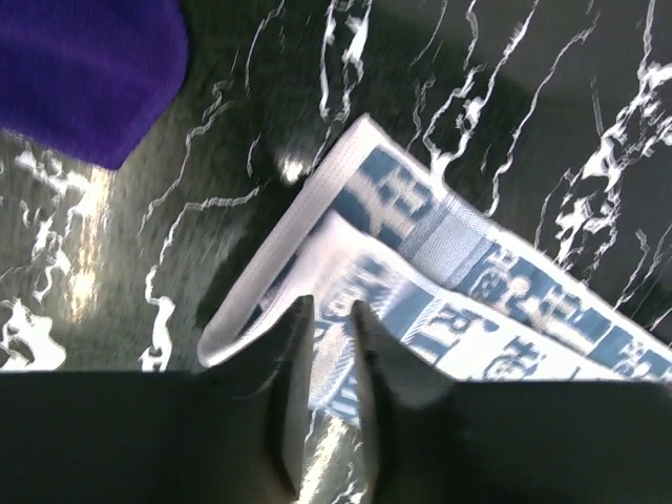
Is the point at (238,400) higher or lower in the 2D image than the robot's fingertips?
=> lower
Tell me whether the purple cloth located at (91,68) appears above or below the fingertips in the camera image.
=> above
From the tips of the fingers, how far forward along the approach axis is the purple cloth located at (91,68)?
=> 55 mm
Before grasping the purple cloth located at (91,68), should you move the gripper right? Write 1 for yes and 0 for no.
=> 0
